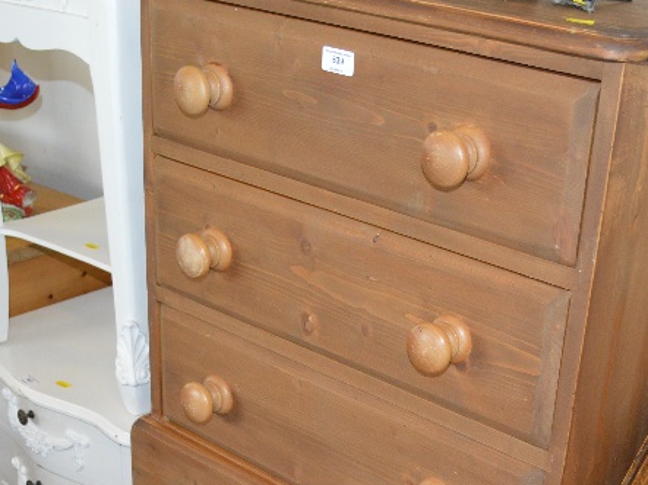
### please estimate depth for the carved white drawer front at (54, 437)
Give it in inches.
That's 74.5 in.

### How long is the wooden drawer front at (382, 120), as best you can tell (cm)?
Approximately 38.3 cm.

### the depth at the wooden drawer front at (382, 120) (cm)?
The wooden drawer front at (382, 120) sits about 132.7 cm away.

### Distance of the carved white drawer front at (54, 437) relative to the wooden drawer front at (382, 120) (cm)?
Close to 74.4 cm.

